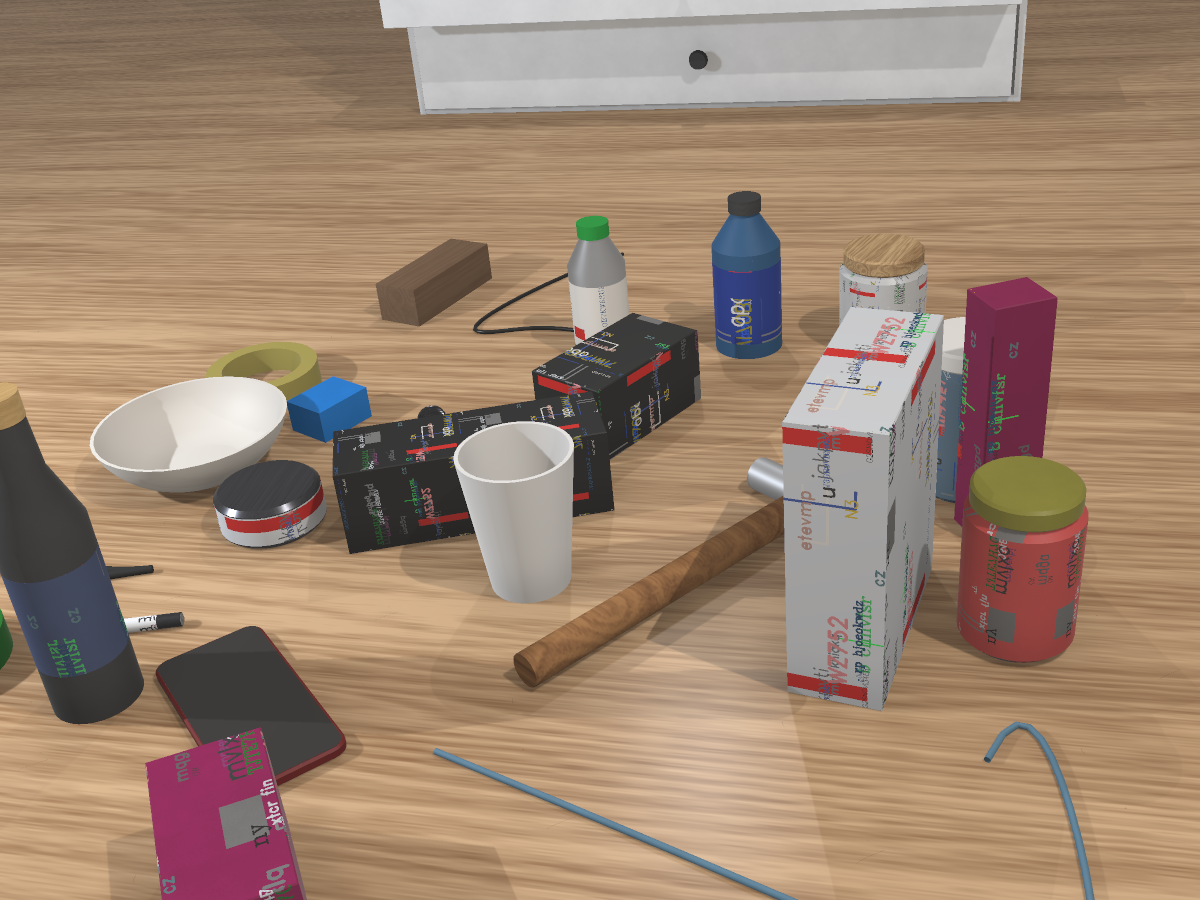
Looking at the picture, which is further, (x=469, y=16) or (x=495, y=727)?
(x=469, y=16)

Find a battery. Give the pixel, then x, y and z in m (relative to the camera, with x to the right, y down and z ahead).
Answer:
[154,622], at (-0.320, 0.124, 0.950)

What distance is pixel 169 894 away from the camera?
64.1 centimetres

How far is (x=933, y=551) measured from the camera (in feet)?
3.138

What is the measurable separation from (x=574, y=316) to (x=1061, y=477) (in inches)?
21.87

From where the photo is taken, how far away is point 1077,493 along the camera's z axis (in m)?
0.798

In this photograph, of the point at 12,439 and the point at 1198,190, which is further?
the point at 1198,190

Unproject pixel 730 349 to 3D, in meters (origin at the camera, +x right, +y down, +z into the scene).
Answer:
(0.123, -0.095, 1.249)

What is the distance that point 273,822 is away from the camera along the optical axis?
0.676 m

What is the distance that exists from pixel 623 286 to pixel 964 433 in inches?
15.91

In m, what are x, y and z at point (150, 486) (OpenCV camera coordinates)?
(-0.369, 0.030, 1.085)

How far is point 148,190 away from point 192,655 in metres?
1.131

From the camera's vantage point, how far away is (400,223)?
65.08 inches

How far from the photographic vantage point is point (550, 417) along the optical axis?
40.60 inches

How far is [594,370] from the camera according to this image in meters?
1.102

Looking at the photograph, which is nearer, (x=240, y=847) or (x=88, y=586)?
(x=240, y=847)

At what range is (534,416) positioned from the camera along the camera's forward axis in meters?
1.035

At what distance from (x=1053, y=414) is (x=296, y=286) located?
0.840 meters
